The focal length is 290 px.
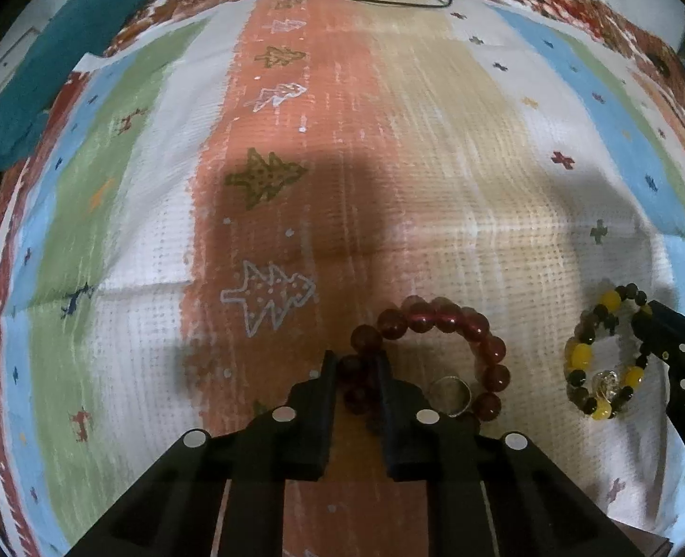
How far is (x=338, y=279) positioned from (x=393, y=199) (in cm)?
4.9

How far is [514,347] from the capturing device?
0.115 meters

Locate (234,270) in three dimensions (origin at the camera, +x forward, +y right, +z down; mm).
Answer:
(128, -50, -4)

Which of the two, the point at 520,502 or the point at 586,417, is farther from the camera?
the point at 586,417

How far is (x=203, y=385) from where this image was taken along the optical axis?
4.40 inches

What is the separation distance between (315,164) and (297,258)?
0.054 metres

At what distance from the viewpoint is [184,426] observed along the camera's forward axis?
10.6 centimetres

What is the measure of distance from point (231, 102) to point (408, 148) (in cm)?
12.6

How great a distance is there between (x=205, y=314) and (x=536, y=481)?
0.447ft

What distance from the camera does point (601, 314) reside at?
11.3 cm

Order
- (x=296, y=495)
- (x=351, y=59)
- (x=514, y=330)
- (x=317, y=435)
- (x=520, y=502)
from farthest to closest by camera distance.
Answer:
1. (x=351, y=59)
2. (x=514, y=330)
3. (x=296, y=495)
4. (x=317, y=435)
5. (x=520, y=502)

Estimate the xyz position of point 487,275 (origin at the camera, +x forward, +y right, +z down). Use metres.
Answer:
(0.125, 0.068, -0.002)

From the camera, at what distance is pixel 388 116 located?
0.155 metres

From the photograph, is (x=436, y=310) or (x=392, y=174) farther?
(x=392, y=174)

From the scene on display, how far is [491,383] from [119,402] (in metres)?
0.183

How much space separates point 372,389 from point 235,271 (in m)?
0.079

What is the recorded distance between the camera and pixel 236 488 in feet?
0.149

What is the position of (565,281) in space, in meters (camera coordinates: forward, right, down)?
(0.121, 0.118, 0.000)

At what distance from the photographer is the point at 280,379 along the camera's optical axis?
113 mm

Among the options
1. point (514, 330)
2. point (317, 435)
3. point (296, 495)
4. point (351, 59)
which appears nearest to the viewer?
point (317, 435)

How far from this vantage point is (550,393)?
0.107 m

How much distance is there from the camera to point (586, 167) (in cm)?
14.1

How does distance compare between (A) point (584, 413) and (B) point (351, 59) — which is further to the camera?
(B) point (351, 59)
